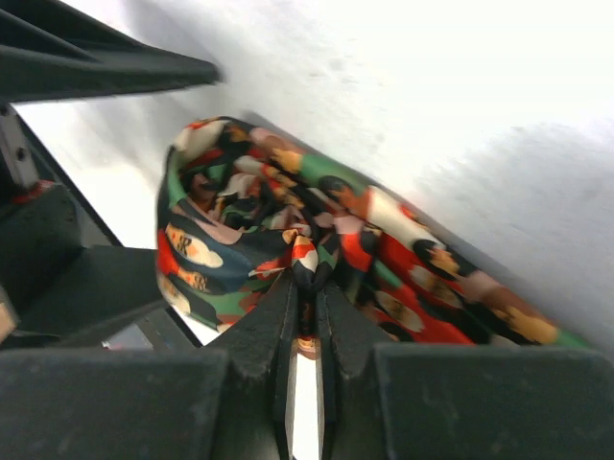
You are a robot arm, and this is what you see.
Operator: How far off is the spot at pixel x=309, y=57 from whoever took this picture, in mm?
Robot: about 120mm
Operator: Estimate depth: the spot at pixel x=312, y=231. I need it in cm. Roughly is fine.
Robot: about 13cm
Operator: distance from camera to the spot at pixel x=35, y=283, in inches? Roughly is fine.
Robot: about 7in
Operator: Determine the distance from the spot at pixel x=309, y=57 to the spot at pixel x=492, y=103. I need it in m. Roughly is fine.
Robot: about 0.05m
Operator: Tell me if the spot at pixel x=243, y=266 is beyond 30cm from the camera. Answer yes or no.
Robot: no
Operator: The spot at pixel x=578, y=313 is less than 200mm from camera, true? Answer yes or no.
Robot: yes
